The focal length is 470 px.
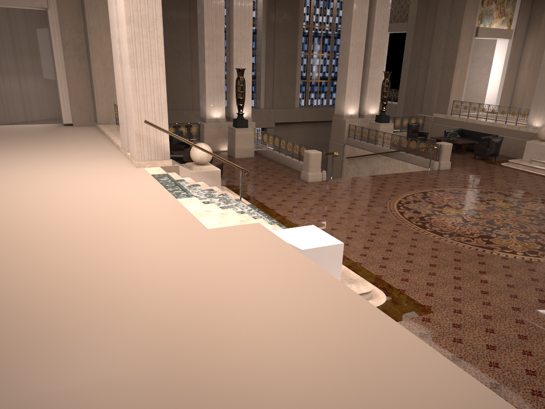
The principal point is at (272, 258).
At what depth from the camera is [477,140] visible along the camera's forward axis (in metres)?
18.2

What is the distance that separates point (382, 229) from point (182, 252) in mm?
5157

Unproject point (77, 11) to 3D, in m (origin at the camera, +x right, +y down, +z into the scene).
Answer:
(-5.66, -7.16, 13.60)

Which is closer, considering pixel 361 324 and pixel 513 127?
pixel 361 324

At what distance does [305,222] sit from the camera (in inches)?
384

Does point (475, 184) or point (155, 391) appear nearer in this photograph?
point (155, 391)

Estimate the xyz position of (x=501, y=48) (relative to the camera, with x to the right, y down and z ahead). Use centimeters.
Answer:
(1057, -971, 2168)

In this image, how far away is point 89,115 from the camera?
48.3ft

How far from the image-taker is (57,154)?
10616 millimetres

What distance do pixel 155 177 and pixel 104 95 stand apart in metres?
6.71

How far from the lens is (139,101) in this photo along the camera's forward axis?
9198 mm

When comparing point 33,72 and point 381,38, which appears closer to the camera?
point 381,38

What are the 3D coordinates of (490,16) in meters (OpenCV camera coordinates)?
(9.46, -10.48, 20.35)

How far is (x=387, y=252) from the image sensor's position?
8397 millimetres

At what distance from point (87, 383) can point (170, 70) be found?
20.9 metres

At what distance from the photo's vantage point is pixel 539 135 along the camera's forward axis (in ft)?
50.7

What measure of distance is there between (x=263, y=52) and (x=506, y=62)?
1147 cm

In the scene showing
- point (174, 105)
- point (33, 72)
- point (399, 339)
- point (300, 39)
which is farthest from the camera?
point (300, 39)

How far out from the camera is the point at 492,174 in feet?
48.0

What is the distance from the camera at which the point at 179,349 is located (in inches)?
148

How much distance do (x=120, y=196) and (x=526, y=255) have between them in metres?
7.18

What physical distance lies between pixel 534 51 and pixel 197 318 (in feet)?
76.8

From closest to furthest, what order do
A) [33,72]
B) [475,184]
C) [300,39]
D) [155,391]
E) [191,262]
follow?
[155,391] < [191,262] < [475,184] < [33,72] < [300,39]
